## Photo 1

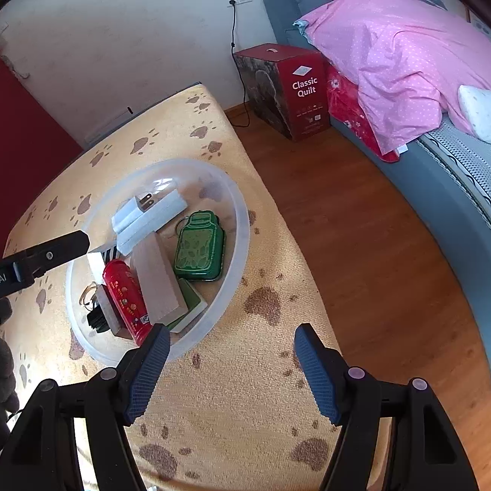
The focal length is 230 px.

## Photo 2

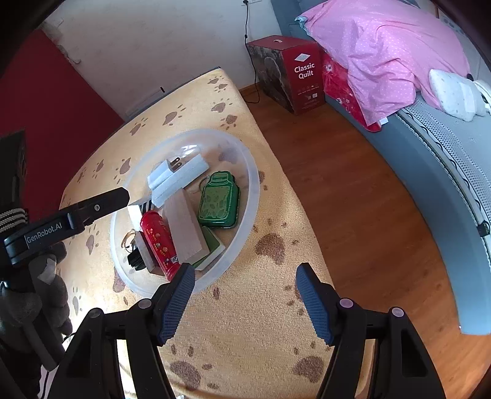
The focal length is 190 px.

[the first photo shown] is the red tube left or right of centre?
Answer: left
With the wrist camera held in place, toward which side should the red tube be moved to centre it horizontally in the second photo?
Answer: right
